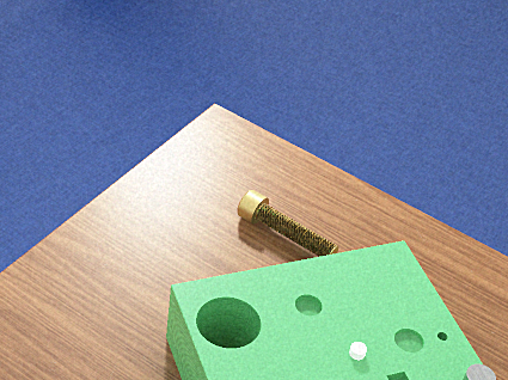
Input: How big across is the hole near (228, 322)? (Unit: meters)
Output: About 0.04 metres
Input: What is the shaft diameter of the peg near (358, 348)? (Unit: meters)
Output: About 0.01 metres
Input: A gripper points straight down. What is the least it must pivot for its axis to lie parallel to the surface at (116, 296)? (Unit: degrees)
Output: About 90°
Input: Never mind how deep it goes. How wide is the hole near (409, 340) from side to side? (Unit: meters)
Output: About 0.02 metres
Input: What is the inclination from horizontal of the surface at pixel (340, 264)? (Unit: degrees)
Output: About 0°
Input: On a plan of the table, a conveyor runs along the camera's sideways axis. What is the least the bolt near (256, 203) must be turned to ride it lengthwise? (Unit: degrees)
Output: About 36°
